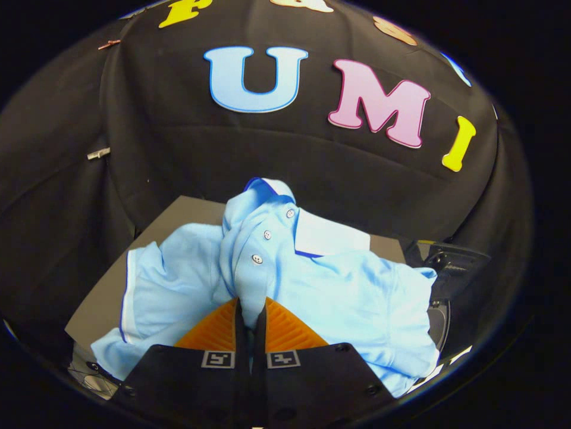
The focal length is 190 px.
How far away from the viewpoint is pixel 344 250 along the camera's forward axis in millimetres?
231

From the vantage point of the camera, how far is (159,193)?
0.814 meters

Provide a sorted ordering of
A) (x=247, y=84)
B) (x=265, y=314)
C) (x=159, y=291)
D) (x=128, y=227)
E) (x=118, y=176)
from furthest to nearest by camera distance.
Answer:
(x=128, y=227), (x=118, y=176), (x=247, y=84), (x=159, y=291), (x=265, y=314)

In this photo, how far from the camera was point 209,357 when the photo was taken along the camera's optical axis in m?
0.055

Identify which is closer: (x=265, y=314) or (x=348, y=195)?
(x=265, y=314)

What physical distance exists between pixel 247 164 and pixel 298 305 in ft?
2.148

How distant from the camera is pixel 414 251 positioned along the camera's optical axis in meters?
0.967

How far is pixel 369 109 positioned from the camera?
52.2 centimetres

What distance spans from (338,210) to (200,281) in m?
0.736

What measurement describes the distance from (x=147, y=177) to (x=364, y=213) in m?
1.041

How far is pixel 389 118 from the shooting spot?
0.532 meters

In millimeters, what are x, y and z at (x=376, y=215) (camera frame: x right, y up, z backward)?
(426, -5, -822)

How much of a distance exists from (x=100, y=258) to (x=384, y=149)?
1441mm

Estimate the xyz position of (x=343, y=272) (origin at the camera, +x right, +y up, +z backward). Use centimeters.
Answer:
(6.9, -7.5, -20.4)

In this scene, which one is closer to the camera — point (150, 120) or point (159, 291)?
point (159, 291)

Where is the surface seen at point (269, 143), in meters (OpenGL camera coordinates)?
(-0.049, 0.293, -0.645)

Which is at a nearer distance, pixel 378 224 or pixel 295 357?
pixel 295 357

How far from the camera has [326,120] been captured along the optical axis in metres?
0.575

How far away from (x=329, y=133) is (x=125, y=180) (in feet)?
2.995

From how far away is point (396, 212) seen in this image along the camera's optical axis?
2.617 feet

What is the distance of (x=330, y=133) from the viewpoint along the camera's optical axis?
0.605 metres

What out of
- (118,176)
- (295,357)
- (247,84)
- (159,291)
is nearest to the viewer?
(295,357)

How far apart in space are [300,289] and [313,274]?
0.092 feet
